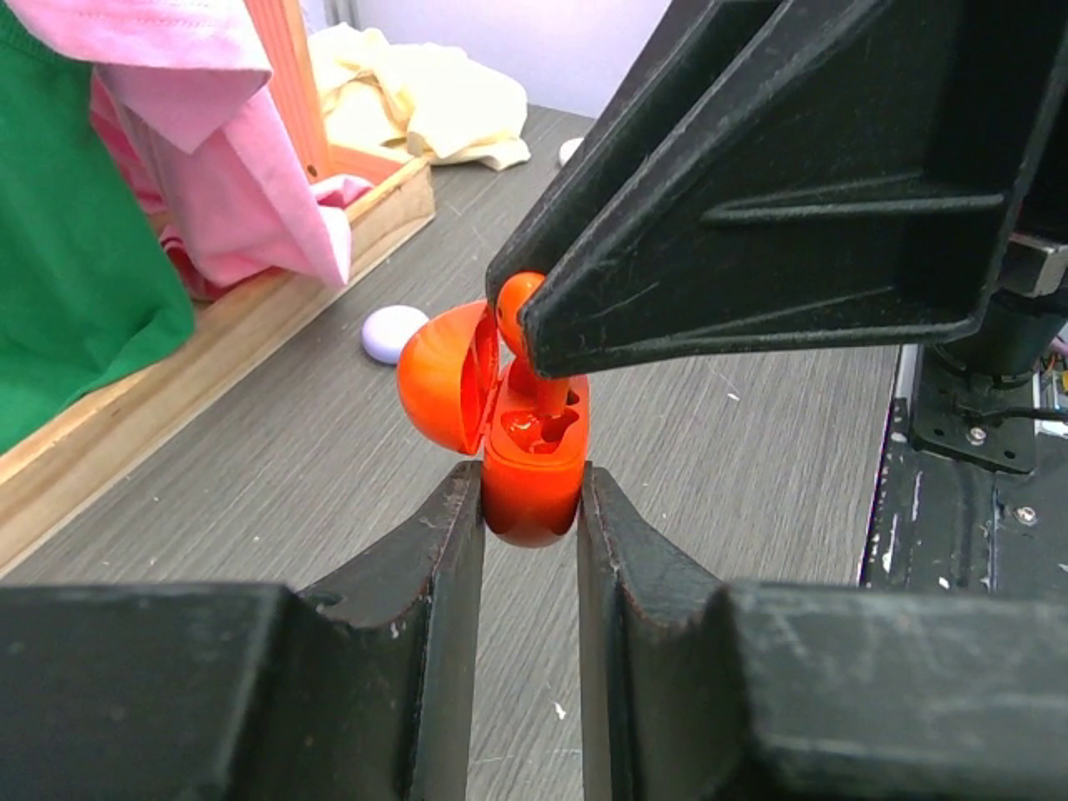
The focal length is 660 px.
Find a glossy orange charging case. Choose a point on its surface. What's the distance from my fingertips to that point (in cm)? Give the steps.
Where the fingertips would meet: pixel (524, 477), depth: about 14.9 cm
Glossy orange charging case: pixel (528, 421), depth: about 12.9 cm
Forward = object depth - fingertip depth = 12.9 - 14.9 = -2.0 cm
Right of the fingertips: about 0.1 cm
Down from the fingertips: about -1.3 cm
Distance = sqrt(forward^2 + right^2 + down^2) = sqrt((-2.0)^2 + 0.1^2 + (-1.3)^2) = 2.4 cm
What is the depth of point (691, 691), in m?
0.047
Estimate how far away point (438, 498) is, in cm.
11.8
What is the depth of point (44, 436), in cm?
34.0
